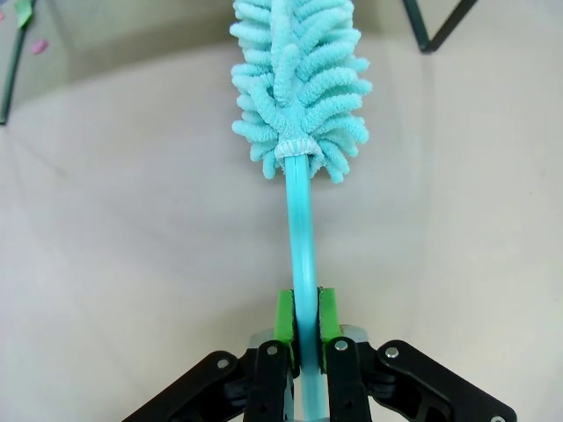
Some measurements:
> Depth to the duster at <299, 80>, please. [centimeters] Reply in plain English.
Approximately 13.0 cm.
> Give me the range from the camera to the spot at pixel <466, 63>. [centimeters] Reply in plain English.
Looks like 21.3 cm.
> Which would the camera see as farther away: the spot at pixel <349, 150> or the spot at pixel <97, 300>? Reply in plain English.
I'd go with the spot at pixel <97, 300>.
> Depth reading at the spot at pixel <130, 330> in centimeters? Reply in plain English.
That's 21.4 cm.
> How far is the spot at pixel <172, 58> from me, looking through this camera in centimeters? Reply in plain English.
Roughly 21.7 cm.
> What distance is the spot at pixel <412, 233> from the camera at in centimeters? Reply in plain English.
Around 21.2 cm.
